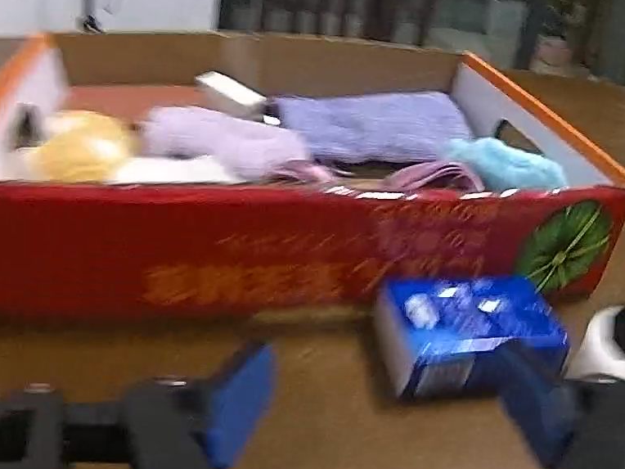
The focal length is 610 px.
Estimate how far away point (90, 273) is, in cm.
22.7
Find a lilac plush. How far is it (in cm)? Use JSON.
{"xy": [251, 148], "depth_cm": 33.0}
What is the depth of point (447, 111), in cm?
44.7
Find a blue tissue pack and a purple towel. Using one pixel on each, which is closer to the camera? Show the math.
Blue tissue pack: at (438, 329), depth ≈ 24.5 cm
Purple towel: at (397, 126), depth ≈ 41.5 cm
Comparison: 24.5 < 41.5
Closer to the camera: blue tissue pack
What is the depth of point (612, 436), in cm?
8.2
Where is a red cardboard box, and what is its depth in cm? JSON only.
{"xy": [60, 251], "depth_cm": 21.7}
